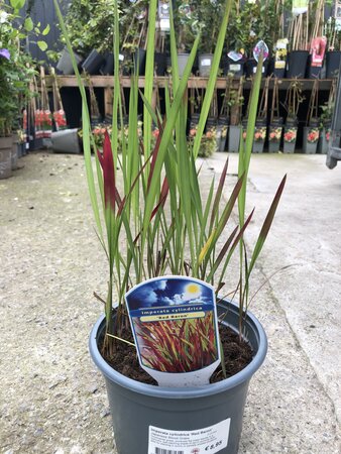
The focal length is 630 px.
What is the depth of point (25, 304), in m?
0.913
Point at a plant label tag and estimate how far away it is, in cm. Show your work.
Pixel: (176, 330)
Opposite edges: (160, 277), (192, 385)
Span in pixels = √((192 − 160)² + (385 − 277)²) = 113 px
Actual span ≈ 12.0 cm
Distance = focal length × actual span ÷ span in pixels = 630 × 12.0 ÷ 113 = 66.9 cm
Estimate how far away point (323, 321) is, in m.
0.891
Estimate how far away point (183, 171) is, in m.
0.659
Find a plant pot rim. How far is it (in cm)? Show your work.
Pixel: (184, 391)
Opposite edges: (101, 371), (264, 357)
Span in pixels = √((264 − 101)² + (371 − 357)²) = 164 px
Actual span ≈ 17.5 cm
Distance = focal length × actual span ÷ span in pixels = 630 × 17.5 ÷ 164 = 67.2 cm
